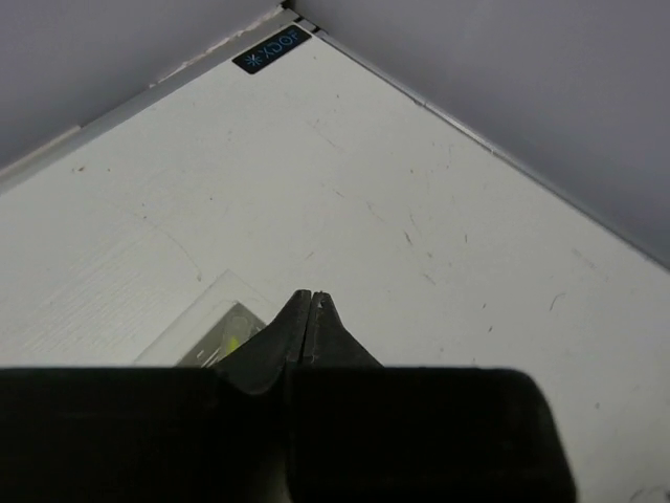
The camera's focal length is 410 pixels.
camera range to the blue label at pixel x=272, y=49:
19 in.
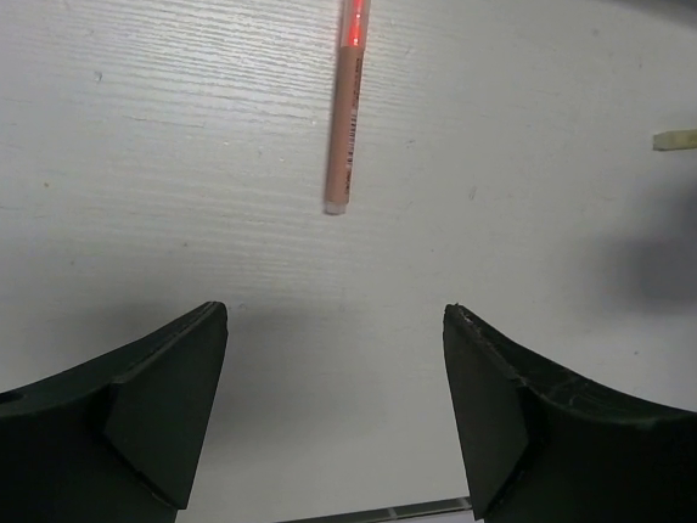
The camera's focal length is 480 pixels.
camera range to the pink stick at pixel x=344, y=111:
9 in.
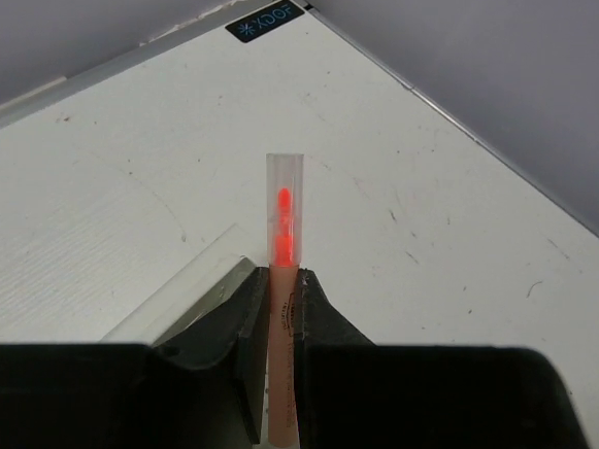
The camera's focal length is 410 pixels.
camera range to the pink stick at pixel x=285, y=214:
5 in.
